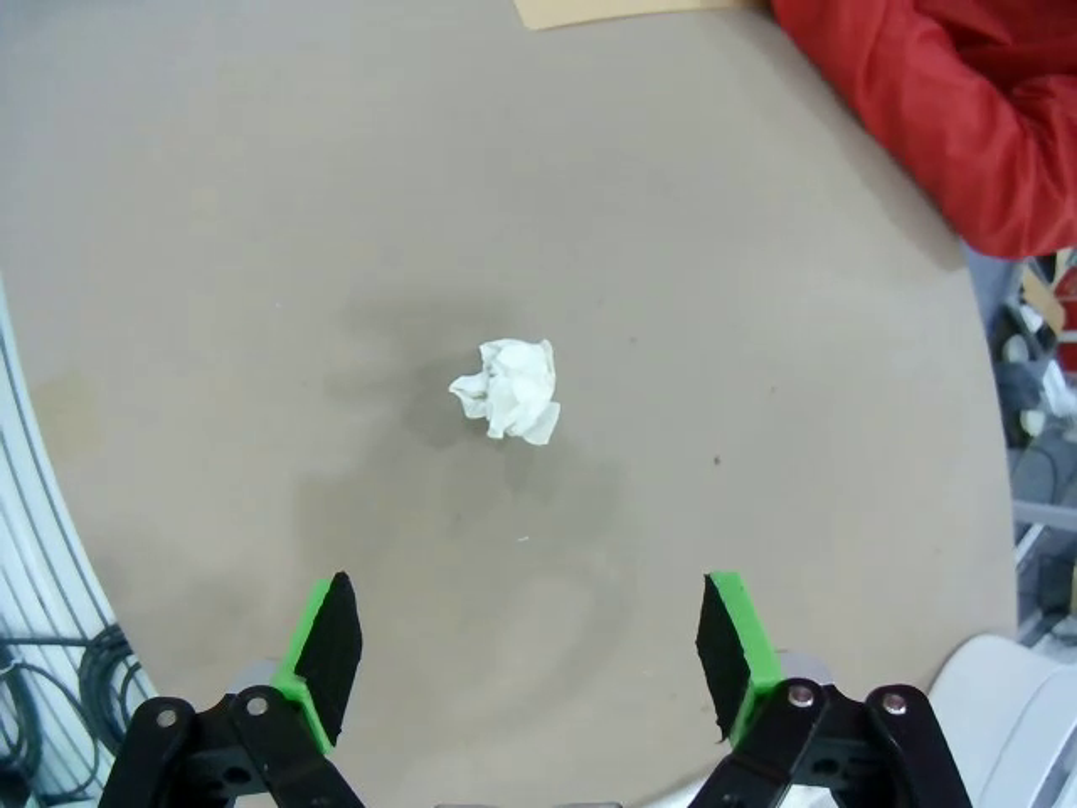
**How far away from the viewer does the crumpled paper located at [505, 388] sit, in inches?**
10.5 in

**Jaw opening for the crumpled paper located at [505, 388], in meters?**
0.050 m

